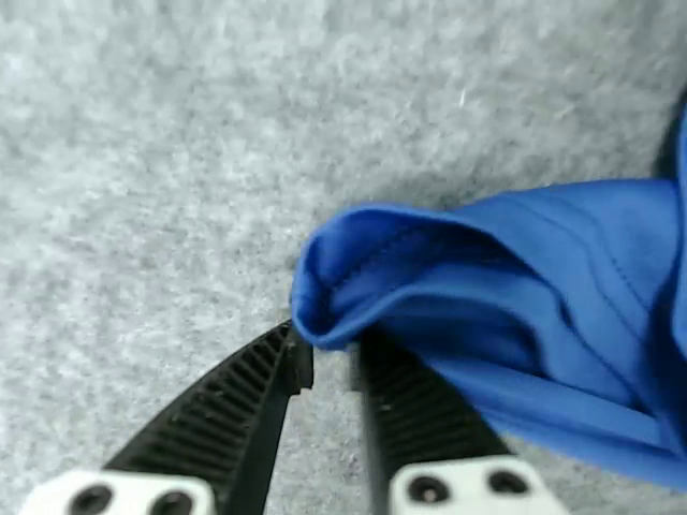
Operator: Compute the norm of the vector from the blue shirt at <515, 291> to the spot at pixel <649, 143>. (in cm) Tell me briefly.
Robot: About 4.3 centimetres.
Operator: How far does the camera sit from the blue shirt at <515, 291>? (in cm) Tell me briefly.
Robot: The blue shirt at <515, 291> sits about 10.6 centimetres away.
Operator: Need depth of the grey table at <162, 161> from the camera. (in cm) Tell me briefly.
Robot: Around 10.2 centimetres.
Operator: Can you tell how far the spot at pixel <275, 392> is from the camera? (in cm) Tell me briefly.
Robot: Depth: 10.3 centimetres.
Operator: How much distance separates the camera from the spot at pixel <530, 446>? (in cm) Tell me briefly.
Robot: 13.8 centimetres from the camera.
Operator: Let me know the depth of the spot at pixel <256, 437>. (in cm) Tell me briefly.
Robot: That's 8.9 centimetres.
